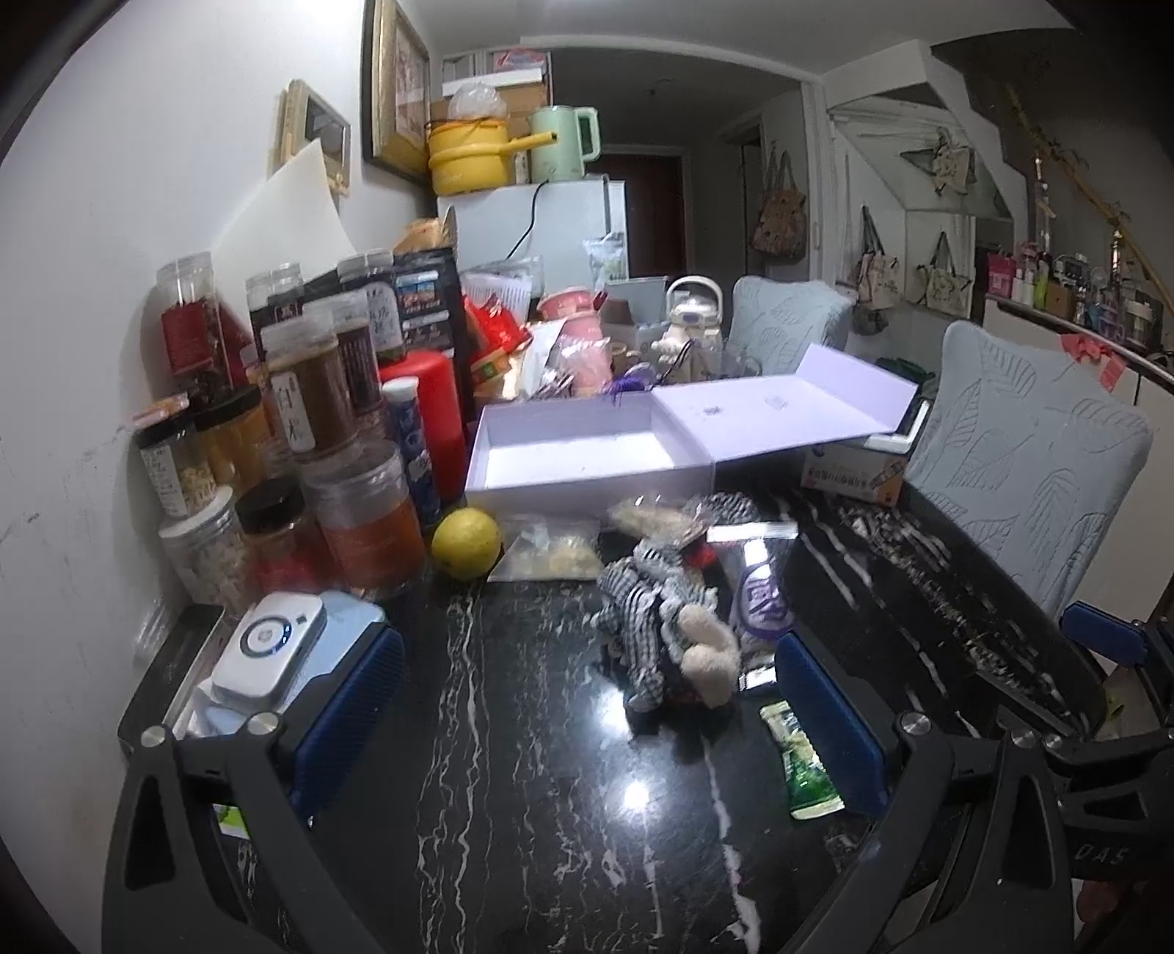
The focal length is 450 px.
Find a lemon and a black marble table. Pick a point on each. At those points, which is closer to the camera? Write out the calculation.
Lemon: pixel (467, 545), depth ≈ 33.4 cm
Black marble table: pixel (514, 771), depth ≈ 21.4 cm
Depths: 21.4 < 33.4
Closer to the camera: black marble table
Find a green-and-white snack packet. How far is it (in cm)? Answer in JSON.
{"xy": [800, 764], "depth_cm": 19.3}
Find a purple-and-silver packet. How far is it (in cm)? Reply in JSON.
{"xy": [760, 610], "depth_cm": 26.0}
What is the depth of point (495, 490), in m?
0.378
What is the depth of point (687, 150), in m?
3.070
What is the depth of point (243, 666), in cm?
20.8
